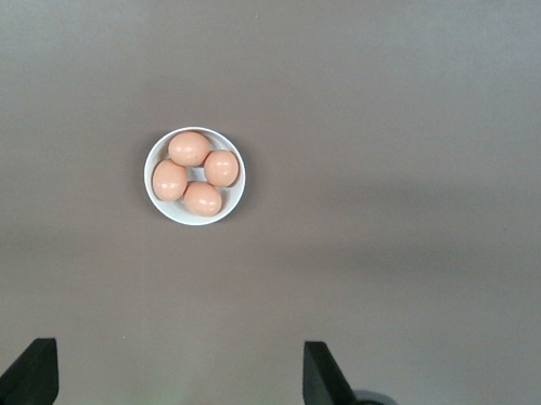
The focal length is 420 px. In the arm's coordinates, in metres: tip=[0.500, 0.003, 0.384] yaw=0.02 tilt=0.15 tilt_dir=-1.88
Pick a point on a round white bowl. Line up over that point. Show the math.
Round white bowl: pixel (174, 211)
Spot straight below the gripper: (214, 174)
Error right in the image ≈ -0.049 m
Error up in the image ≈ -0.047 m
Image right, in the arm's axes = (cos(yaw), sin(yaw)) = (cos(0.02), sin(0.02)) = (1.000, 0.020)
Image up, in the arm's axes = (-sin(yaw), cos(yaw)) = (-0.020, 1.000)
Move = error right * image right + error up * image up = -0.049 * (1.000, 0.020) + (-0.047) * (-0.020, 1.000) = (-0.048, -0.048) m
Target = tip + move = (0.500, 0.003) + (-0.048, -0.048) = (0.452, -0.045) m
Distance to move = sqrt((-0.048)^2 + (-0.048)^2) = 0.068 m
Lined up before moving (within 0.02 m)? 0.068 >= 0.02, so no
